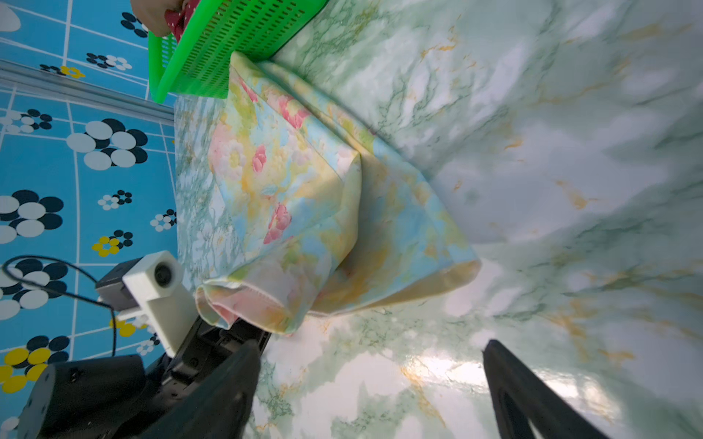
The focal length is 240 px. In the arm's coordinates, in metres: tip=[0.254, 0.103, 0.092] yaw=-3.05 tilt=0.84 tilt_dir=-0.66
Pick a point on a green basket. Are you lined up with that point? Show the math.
Green basket: at (247, 26)
Spot straight below the gripper: (450, 305)
Offset right in the image ≈ -0.191 m
Offset up in the image ≈ 0.248 m
Image right, in the arm's axes = (cos(yaw), sin(yaw)) = (cos(-3.05), sin(-3.05)) = (-0.996, -0.091)
Image up, in the arm's axes = (-sin(yaw), cos(yaw)) = (0.091, -0.996)
Move = offset right · image right + offset up · image up = -0.191 · (-0.996, -0.091) + 0.248 · (0.091, -0.996) = (0.213, -0.230) m
New position = tip + move = (0.254, 0.103) + (0.213, -0.230) = (0.467, -0.127) m
Distance to move = √(0.213² + (-0.230)²) = 0.313 m
Lined up (within 0.02 m)? 0.313 ≥ 0.02, so no
